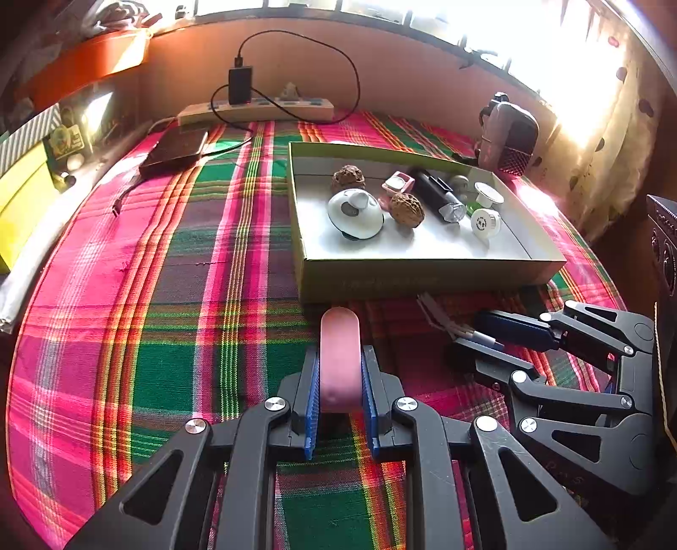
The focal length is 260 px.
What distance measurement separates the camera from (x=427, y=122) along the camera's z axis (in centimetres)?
48.4

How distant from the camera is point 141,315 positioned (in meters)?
0.12

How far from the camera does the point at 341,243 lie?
17.8 centimetres

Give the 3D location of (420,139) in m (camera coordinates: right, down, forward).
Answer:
(0.141, -0.254, 0.381)

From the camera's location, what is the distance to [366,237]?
0.18 meters

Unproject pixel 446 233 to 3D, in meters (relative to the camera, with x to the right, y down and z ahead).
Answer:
(0.094, -0.047, 0.210)

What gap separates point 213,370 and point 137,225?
0.15m

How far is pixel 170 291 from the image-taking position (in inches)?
5.34

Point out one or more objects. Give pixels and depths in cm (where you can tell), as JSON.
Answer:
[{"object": "plaid cloth", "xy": [169, 296], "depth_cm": 13.3}, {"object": "green box", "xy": [406, 277], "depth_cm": 14.0}, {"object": "cable", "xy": [449, 324]}, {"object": "dark power bank", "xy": [176, 150], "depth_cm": 22.2}]

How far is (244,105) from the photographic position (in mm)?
314

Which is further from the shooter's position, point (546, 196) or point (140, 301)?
point (546, 196)

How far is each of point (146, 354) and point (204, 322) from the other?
0.04m

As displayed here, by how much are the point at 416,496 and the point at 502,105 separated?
0.45 meters

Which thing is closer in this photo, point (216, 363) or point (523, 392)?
point (523, 392)

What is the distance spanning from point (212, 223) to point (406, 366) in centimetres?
16.5

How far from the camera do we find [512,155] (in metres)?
0.30

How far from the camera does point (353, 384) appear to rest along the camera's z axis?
3.98 inches

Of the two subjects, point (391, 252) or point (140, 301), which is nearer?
point (140, 301)
